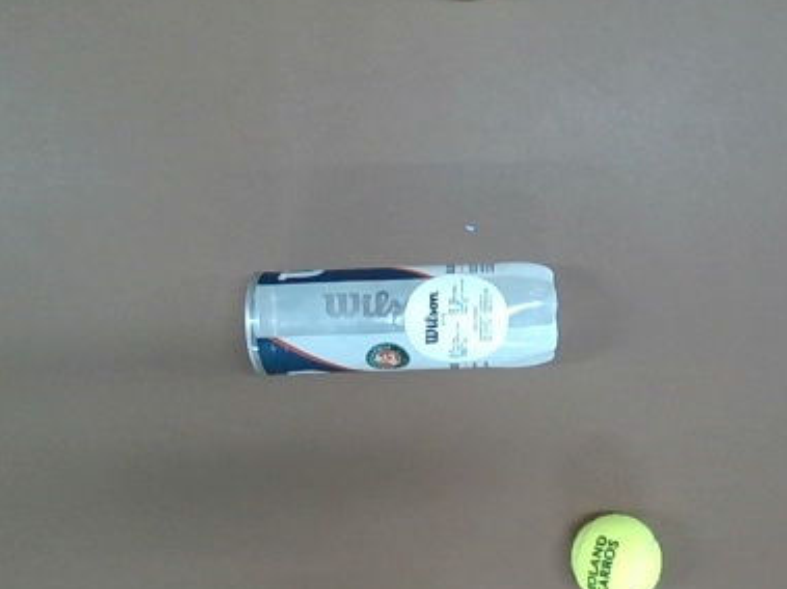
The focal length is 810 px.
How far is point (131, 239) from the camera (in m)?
0.598
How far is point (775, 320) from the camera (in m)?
0.619
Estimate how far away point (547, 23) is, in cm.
57.6
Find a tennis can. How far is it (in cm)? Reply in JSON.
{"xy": [405, 320], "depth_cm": 53.9}
